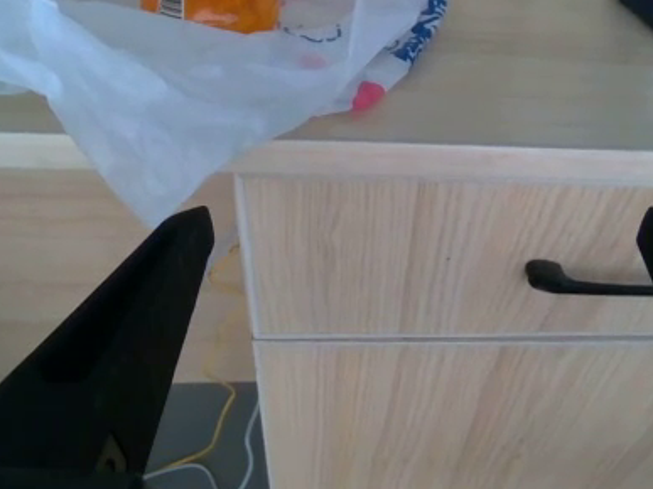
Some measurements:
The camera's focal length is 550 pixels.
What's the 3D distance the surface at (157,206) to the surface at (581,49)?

28.9 cm

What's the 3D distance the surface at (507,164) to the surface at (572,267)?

9.4 cm

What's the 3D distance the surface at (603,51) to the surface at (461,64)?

10.5 cm

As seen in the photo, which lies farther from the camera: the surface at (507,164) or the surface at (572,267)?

The surface at (572,267)

